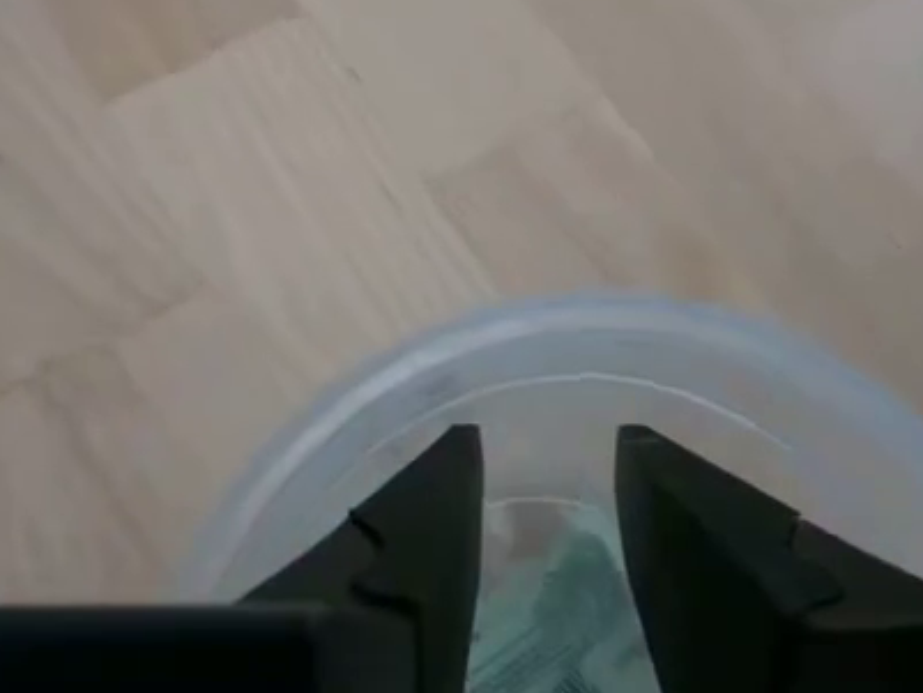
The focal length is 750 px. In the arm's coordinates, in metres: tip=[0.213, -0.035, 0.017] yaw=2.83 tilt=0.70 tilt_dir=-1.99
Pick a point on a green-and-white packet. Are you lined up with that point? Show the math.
Green-and-white packet: at (544, 622)
Spot straight below the gripper: (514, 481)
Error right in the picture ~ 0.005 m
Error up in the picture ~ -0.025 m
Picture right, in the arm's axes = (cos(yaw), sin(yaw)) = (cos(2.83), sin(2.83)) = (-0.952, 0.307)
Picture up, in the arm's axes = (-sin(yaw), cos(yaw)) = (-0.307, -0.952)
Move = error right * picture right + error up * picture up = 0.005 * (-0.952, 0.307) + (-0.025) * (-0.307, -0.952) = (0.003, 0.025) m
Goal = tip + move = (0.213, -0.035) + (0.003, 0.025) = (0.216, -0.010) m
Distance to move = sqrt(0.003**2 + 0.025**2) = 0.025 m
Lined up (within 0.02 m)? 0.025 >= 0.02, so no
